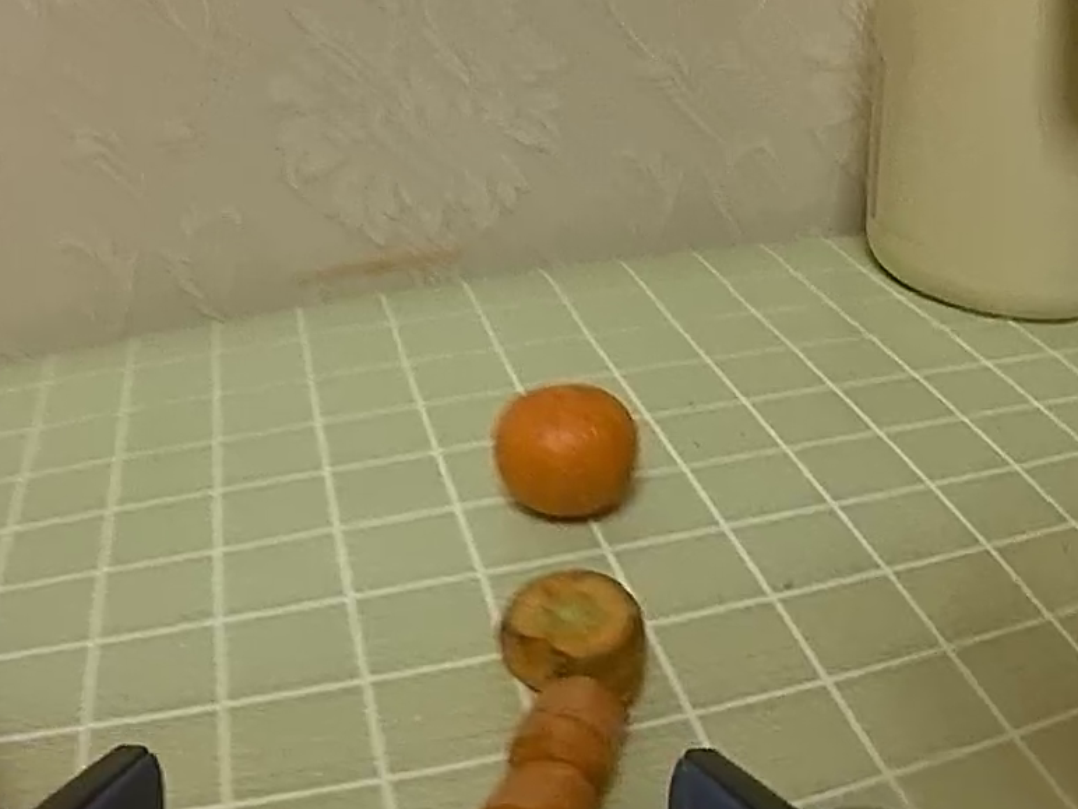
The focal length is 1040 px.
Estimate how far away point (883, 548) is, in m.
0.29
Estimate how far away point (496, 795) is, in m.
0.21
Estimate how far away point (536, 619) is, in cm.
24.6
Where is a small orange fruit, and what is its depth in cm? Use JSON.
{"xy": [566, 443], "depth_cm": 29.8}
